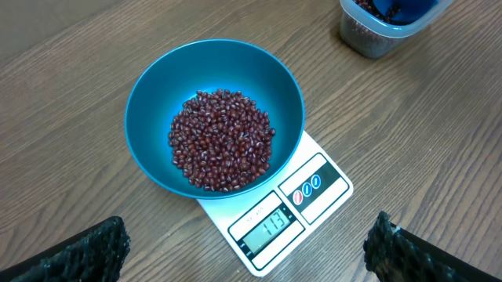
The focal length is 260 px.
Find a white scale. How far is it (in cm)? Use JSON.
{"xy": [265, 219], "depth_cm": 27.8}
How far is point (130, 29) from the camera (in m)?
0.409
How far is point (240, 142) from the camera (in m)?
0.277
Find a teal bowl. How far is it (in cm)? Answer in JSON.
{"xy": [209, 65], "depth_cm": 28.9}
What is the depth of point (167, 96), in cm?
28.4
